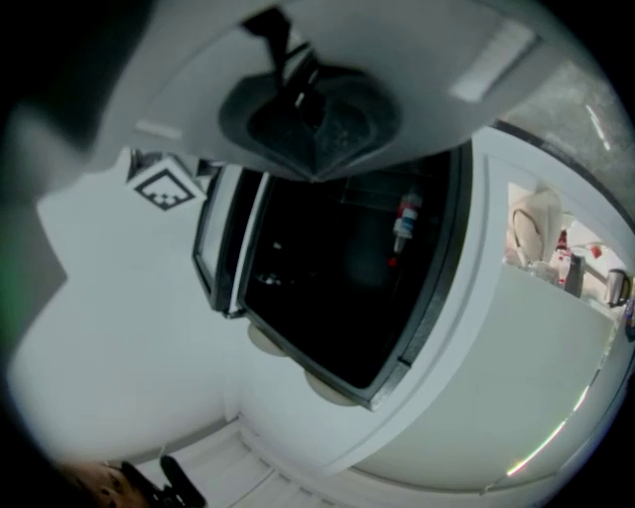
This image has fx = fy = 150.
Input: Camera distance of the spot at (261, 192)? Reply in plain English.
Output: Judging by eye, the spot at (261, 192) is 30.9 cm from the camera.
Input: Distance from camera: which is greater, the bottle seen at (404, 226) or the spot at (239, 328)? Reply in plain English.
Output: When the bottle seen at (404, 226) and the spot at (239, 328) are compared by camera distance, the farther is the spot at (239, 328).
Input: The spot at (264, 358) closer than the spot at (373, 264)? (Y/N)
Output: N
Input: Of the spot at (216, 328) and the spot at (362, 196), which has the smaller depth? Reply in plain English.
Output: Between the spot at (216, 328) and the spot at (362, 196), the one more in the foreground is the spot at (362, 196).
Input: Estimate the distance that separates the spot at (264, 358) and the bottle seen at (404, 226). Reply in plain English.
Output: The segment joining the spot at (264, 358) and the bottle seen at (404, 226) has a length of 98.2 cm.
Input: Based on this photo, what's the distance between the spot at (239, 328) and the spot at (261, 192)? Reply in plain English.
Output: The distance of the spot at (239, 328) from the spot at (261, 192) is about 84.7 cm.
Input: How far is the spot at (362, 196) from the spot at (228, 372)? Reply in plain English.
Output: The 3D distance between the spot at (362, 196) and the spot at (228, 372) comes to 134.5 cm.
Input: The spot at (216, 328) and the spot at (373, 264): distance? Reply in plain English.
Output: The actual distance between the spot at (216, 328) and the spot at (373, 264) is close to 86.1 cm.
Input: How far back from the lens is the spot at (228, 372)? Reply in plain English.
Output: From the lens, the spot at (228, 372) is about 80.9 cm away.
